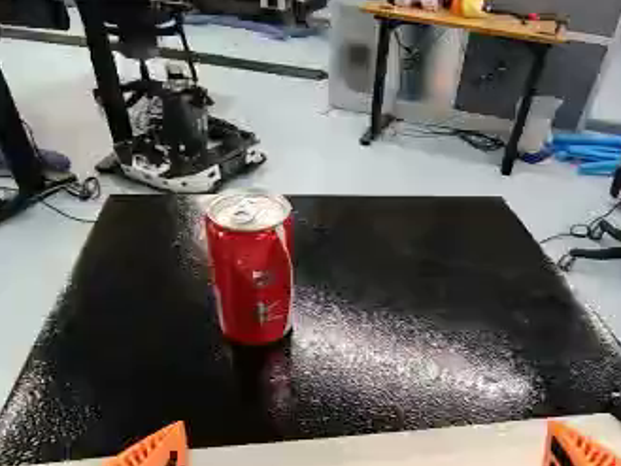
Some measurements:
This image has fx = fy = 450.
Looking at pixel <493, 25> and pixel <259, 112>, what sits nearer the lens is pixel <493, 25>.
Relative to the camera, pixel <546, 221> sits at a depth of 2.23 m.
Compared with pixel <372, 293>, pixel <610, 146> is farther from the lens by 2.40 m.
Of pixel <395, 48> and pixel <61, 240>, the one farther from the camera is pixel <395, 48>.
